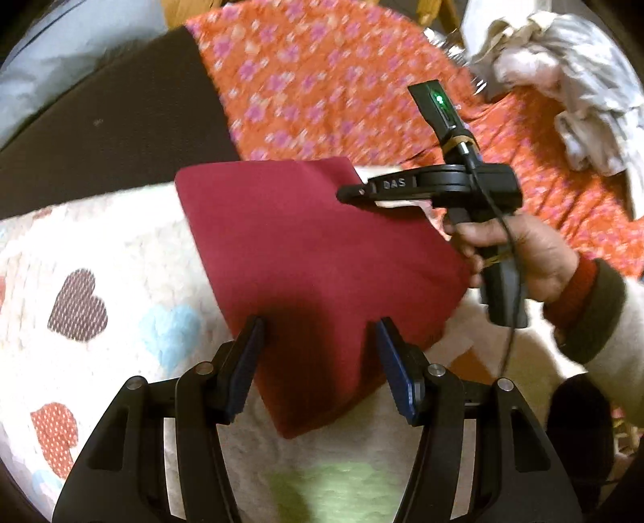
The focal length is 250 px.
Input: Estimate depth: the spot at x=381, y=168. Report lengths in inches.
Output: approximately 22.4 in
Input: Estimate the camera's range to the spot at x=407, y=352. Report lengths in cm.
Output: approximately 8.7 cm
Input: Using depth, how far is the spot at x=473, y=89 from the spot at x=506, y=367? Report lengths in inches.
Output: approximately 30.8 in
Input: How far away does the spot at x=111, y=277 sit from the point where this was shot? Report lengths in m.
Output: approximately 0.170 m
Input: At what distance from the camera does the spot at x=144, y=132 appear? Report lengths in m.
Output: approximately 0.257 m
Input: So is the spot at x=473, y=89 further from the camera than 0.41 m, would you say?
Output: yes
